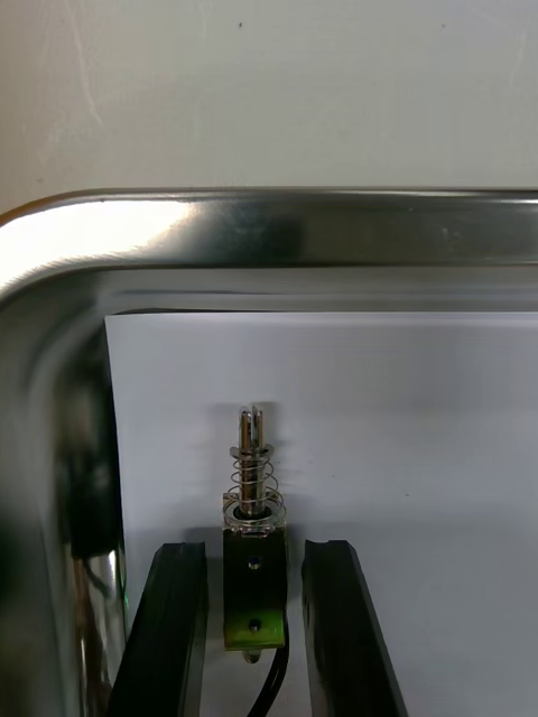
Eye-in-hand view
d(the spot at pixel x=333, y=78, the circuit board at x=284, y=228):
not found
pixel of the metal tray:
x=280, y=224
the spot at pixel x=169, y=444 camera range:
10 cm
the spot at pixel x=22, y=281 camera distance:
7 cm
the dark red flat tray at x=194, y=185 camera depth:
not found
